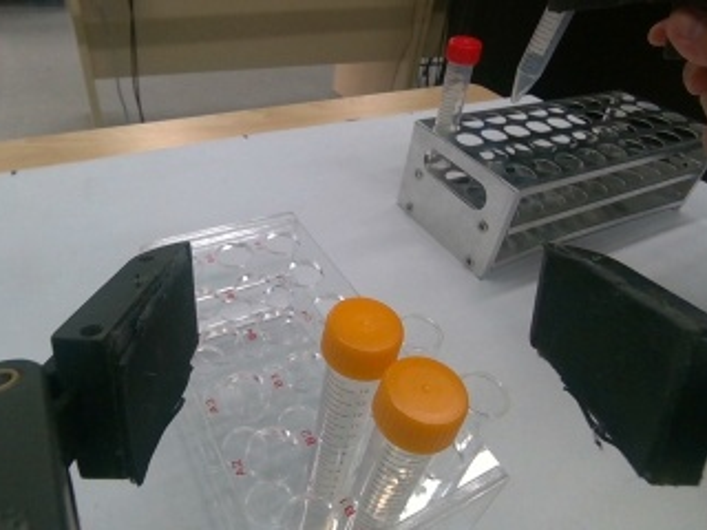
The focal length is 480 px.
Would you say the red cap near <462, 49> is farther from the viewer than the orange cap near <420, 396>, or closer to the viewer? farther
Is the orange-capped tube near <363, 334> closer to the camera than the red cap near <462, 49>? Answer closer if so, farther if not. closer
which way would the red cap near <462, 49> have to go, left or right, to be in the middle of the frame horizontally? left
